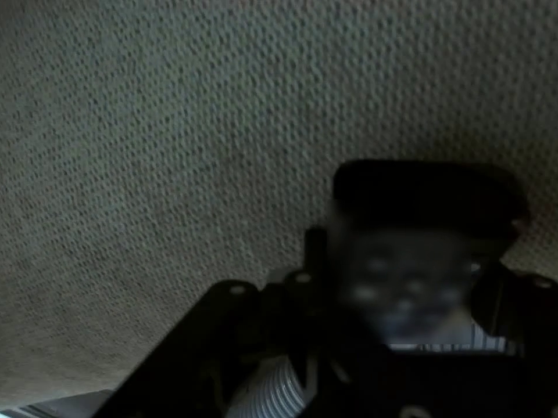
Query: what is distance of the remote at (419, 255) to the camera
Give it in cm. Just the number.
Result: 13
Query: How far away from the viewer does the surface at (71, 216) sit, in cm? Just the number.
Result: 18
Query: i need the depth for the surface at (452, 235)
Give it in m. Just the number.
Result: 0.12
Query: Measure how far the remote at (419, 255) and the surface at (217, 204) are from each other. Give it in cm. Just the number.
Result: 7
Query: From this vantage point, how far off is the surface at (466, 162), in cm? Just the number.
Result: 14
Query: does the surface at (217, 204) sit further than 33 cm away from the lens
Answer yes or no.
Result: no
